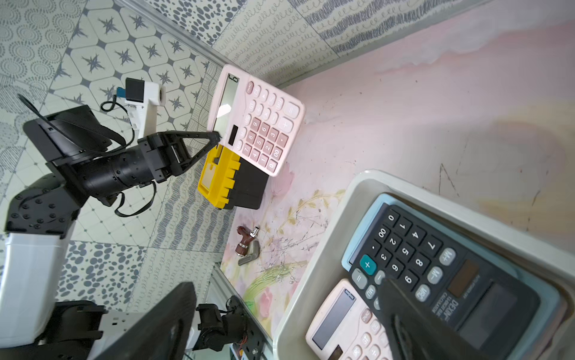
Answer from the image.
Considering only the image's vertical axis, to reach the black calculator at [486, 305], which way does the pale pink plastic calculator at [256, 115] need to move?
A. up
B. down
B. down
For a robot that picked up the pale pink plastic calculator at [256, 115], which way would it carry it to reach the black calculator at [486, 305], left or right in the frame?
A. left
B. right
B. right
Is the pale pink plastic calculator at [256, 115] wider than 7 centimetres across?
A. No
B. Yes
B. Yes
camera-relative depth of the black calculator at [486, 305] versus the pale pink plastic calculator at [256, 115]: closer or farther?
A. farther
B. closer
B. closer
